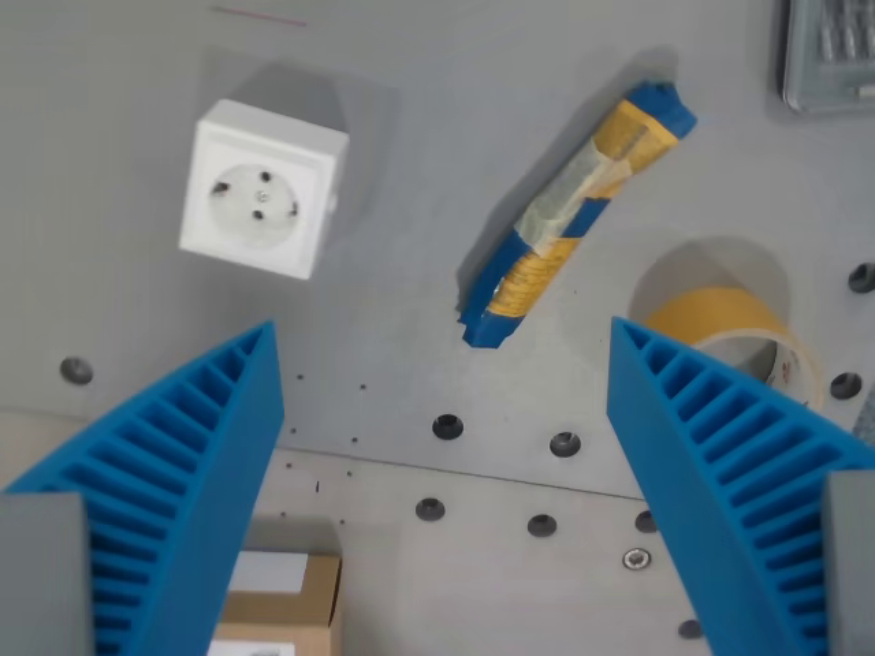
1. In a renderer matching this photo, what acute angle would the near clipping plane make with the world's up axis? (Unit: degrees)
65
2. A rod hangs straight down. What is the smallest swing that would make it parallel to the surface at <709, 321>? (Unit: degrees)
0
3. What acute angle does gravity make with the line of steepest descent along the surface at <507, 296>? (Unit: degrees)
71
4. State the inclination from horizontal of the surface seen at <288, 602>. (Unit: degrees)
90
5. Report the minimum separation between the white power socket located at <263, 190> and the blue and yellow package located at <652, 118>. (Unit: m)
0.08
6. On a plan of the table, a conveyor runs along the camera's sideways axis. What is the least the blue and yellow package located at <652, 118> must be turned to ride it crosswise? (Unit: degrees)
35
